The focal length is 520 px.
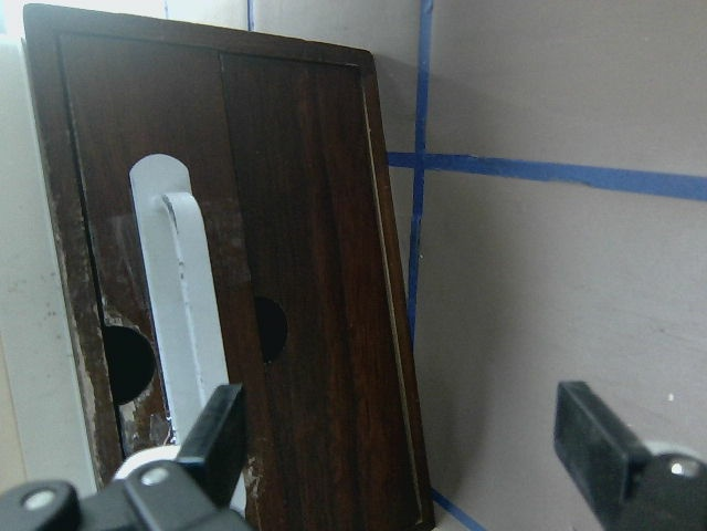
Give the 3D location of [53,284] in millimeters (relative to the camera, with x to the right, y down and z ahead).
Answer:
(-146, 10, 244)

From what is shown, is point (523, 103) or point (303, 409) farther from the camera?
point (303, 409)

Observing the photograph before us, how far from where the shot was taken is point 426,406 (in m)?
0.366

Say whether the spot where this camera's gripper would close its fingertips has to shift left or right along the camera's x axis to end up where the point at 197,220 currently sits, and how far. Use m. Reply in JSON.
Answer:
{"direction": "left", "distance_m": 0.089}

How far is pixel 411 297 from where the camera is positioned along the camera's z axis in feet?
1.174

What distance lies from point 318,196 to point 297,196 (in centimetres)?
1.5

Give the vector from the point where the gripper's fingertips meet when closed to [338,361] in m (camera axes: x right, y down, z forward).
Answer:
(-0.027, 0.023, 0.169)

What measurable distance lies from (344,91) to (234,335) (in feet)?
0.565

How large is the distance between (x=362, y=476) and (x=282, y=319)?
11.9 centimetres

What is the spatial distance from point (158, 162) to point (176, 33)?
2.81 inches

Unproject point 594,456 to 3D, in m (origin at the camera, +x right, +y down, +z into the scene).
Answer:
(0.054, 0.045, 0.120)

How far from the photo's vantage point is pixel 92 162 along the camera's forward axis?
24.9 centimetres

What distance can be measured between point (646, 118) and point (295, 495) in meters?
0.270

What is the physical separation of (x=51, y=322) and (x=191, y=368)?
6.8 cm

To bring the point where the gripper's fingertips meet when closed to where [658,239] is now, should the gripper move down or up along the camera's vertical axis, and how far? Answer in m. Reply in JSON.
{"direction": "up", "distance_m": 0.049}

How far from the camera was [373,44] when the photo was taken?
13.84 inches

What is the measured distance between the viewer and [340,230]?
0.334 m

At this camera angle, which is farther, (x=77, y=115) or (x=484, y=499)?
(x=484, y=499)

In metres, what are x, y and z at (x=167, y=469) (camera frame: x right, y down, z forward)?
(-0.038, 0.040, 0.100)

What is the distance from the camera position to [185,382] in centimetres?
25.9

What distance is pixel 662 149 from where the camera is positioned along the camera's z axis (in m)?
0.219

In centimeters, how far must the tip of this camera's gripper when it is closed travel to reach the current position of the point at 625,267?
14.1

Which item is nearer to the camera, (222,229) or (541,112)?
(541,112)

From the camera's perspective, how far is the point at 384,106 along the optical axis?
0.352 m

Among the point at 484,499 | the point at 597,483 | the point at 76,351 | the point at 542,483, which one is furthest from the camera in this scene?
the point at 484,499

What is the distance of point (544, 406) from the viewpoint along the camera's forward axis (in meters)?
0.287

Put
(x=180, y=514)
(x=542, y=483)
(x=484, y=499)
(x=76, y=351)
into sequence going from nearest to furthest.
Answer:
(x=180, y=514)
(x=76, y=351)
(x=542, y=483)
(x=484, y=499)
